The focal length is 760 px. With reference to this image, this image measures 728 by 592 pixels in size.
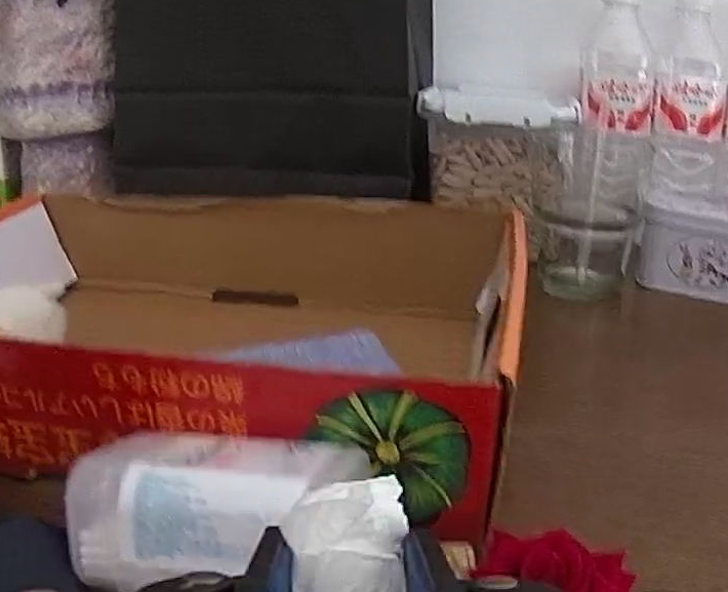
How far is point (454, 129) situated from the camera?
56.4cm

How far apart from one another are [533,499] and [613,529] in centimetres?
3.6

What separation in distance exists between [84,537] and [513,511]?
167 mm

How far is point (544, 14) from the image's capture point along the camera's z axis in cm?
62.0

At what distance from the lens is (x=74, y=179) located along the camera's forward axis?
662 millimetres

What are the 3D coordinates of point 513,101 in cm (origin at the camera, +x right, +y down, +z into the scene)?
(11.1, -14.7, 55.1)

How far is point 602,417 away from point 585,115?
286mm

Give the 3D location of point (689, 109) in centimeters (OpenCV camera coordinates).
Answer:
(26.2, -15.5, 56.7)

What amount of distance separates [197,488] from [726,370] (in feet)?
1.093

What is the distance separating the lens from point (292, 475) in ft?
0.705

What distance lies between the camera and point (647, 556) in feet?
0.865

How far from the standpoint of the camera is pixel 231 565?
203 millimetres

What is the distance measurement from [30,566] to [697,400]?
33.2 cm

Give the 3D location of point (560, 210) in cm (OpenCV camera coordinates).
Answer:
(13.7, -6.1, 52.1)

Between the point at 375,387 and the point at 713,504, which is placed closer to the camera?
the point at 375,387

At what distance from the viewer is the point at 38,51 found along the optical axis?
60.1cm

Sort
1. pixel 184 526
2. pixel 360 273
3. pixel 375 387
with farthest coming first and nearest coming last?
pixel 360 273 > pixel 375 387 > pixel 184 526

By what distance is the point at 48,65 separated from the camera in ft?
1.984

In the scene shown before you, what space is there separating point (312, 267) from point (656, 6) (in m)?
0.369

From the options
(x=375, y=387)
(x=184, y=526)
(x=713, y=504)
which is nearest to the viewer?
(x=184, y=526)

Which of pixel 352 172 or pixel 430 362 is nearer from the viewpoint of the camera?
pixel 430 362

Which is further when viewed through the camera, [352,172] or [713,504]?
[352,172]

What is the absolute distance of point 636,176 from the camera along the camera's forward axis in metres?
0.527
